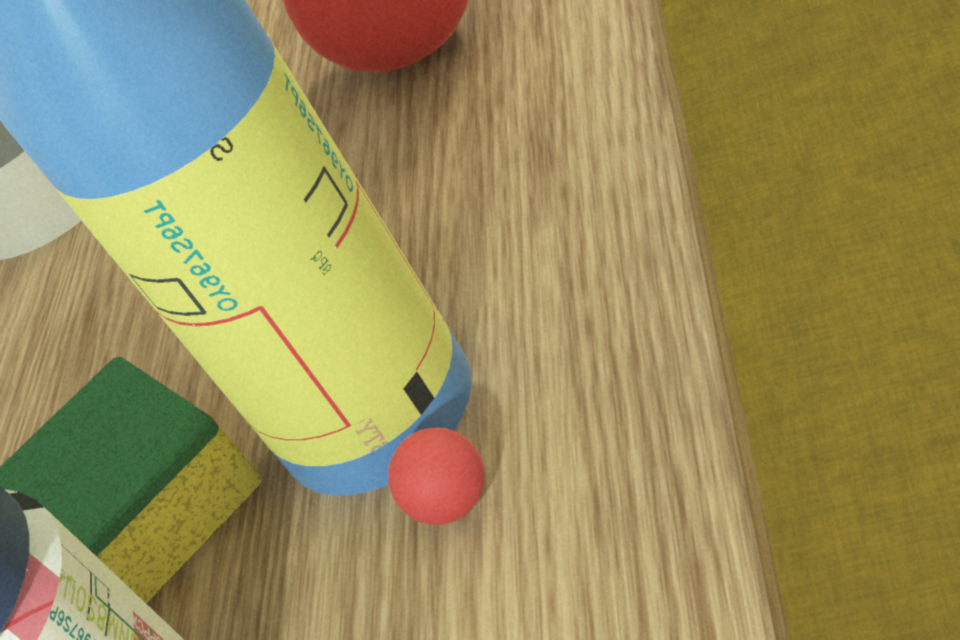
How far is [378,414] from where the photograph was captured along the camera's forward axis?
1.240 feet

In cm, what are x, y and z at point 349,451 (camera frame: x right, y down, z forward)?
(-3.7, 3.8, 38.3)

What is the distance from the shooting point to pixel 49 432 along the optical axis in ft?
1.386

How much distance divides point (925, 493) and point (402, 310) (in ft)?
3.062

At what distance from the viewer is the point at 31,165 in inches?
21.68

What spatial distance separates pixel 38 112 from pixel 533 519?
0.164m

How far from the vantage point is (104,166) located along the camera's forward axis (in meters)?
0.311

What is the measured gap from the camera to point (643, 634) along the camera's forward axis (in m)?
0.327

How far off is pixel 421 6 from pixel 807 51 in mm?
1268

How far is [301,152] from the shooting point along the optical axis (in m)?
0.336

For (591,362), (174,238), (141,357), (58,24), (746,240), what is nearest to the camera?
(58,24)

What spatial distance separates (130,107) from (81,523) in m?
0.141

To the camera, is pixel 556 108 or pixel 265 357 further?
pixel 556 108

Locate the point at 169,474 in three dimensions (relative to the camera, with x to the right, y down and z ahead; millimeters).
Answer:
(-90, 45, 390)

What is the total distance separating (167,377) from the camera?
47.3 cm

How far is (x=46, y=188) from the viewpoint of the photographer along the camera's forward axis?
1.831 ft

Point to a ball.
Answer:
[436,476]

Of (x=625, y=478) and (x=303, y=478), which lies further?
(x=303, y=478)
